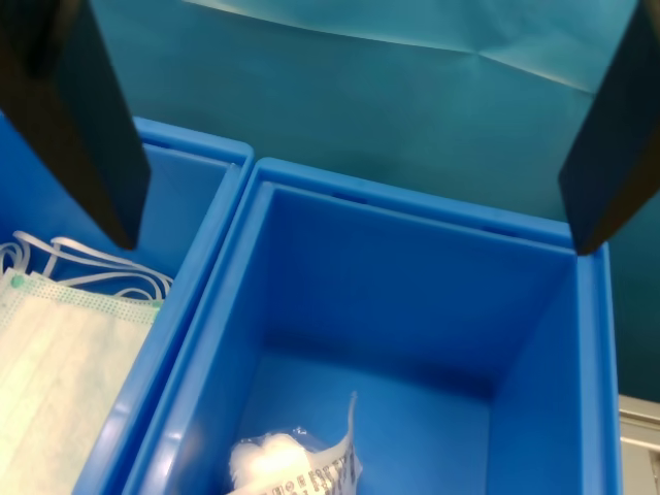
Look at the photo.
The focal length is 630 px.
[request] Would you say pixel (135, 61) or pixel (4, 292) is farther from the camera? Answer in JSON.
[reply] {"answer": "pixel (135, 61)"}
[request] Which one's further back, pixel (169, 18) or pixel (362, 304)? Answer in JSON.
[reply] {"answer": "pixel (169, 18)"}
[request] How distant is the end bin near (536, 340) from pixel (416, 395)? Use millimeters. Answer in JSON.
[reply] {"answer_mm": 81}
